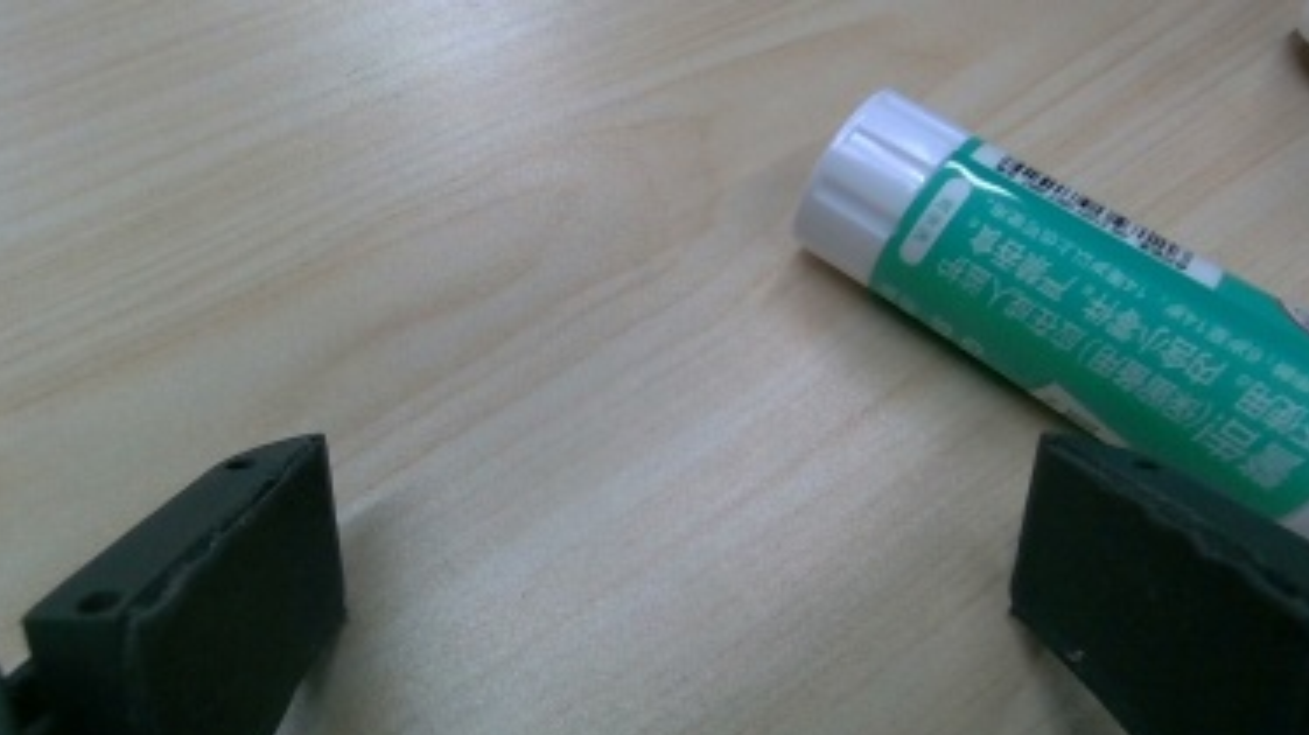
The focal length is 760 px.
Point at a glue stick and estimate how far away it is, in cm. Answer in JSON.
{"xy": [1191, 369], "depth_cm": 9.4}
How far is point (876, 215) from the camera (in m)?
0.112
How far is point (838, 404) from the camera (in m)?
0.118
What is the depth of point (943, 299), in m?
0.112
